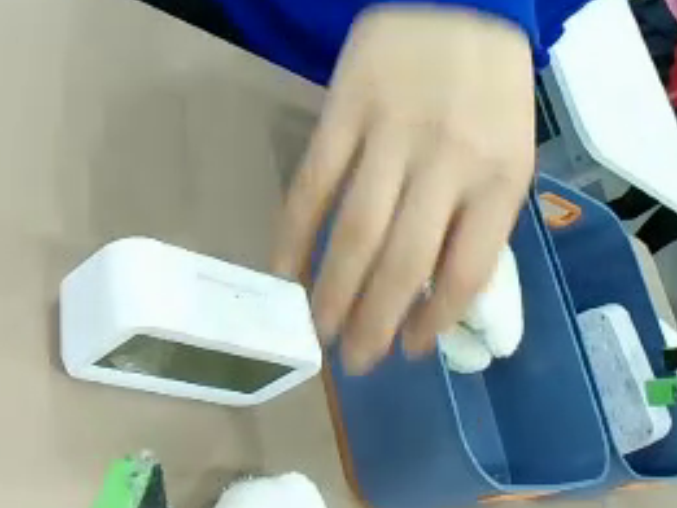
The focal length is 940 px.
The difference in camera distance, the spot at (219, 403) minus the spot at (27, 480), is 115mm.
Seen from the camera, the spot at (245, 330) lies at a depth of 466mm.
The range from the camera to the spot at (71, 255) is 494mm.
